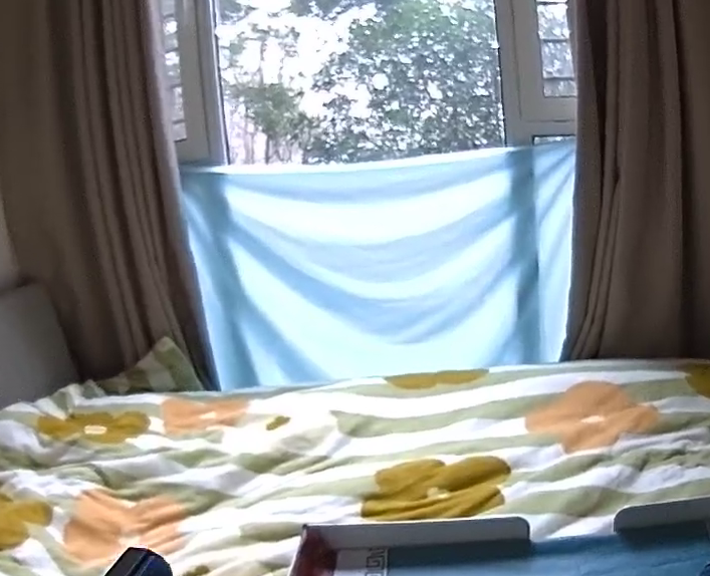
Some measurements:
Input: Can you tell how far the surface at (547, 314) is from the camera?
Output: It's 178.4 centimetres away.
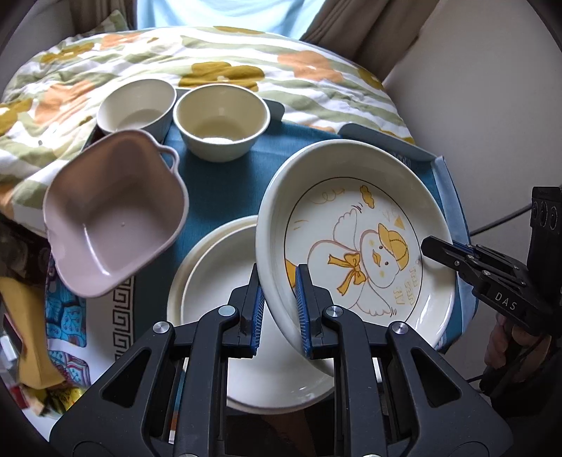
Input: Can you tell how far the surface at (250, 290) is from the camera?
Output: It's 9.0 centimetres away.
